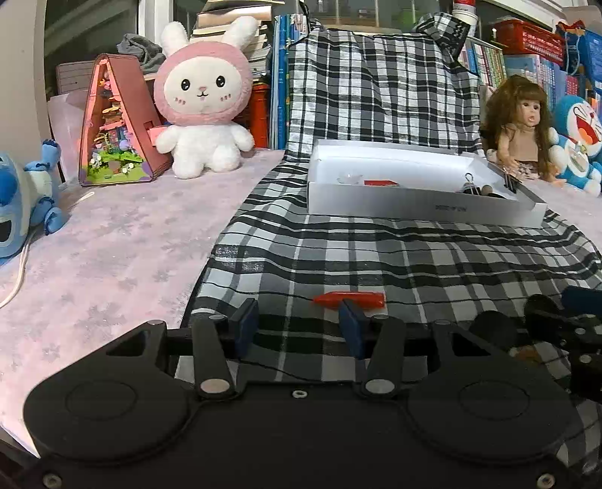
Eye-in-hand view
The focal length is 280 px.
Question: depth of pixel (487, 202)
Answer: About 254 mm

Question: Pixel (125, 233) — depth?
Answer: About 271 mm

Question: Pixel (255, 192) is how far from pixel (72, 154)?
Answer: About 436 mm

